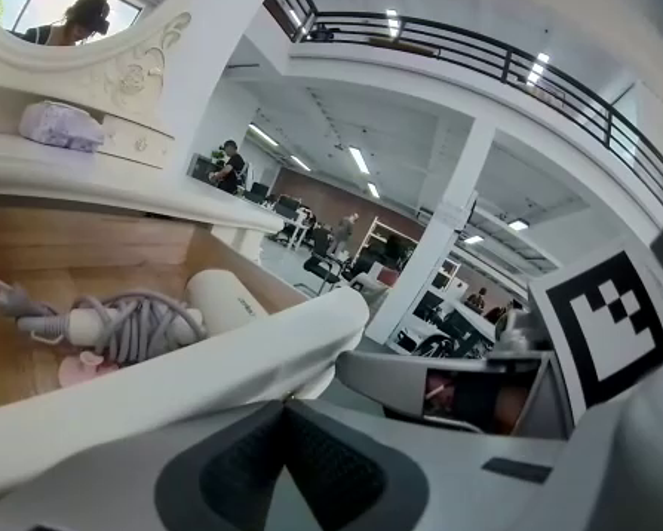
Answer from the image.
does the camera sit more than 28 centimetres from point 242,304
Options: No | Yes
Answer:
No
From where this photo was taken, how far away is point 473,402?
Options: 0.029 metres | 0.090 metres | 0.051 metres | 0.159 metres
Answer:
0.090 metres
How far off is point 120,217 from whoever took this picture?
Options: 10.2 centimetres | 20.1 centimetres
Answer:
20.1 centimetres
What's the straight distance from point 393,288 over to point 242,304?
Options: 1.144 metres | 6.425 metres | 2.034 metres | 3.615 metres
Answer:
2.034 metres
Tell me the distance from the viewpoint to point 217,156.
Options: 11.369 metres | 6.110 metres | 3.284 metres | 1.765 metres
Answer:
3.284 metres
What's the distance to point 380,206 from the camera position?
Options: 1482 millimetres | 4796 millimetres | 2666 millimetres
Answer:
4796 millimetres
